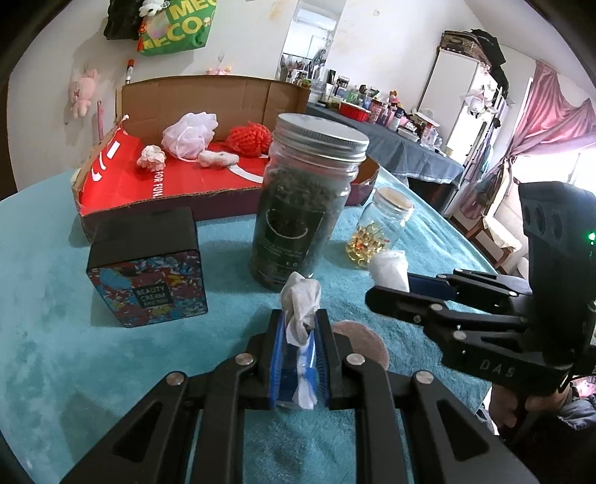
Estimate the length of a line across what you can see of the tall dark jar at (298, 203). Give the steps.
Real span ≈ 5.2 cm
Edges: (261, 195), (339, 213)
Span in pixels = sqrt((339 - 261)^2 + (213 - 195)^2) = 80 px
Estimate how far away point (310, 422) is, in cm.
11.5
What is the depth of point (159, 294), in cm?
11.8
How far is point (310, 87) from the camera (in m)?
1.075
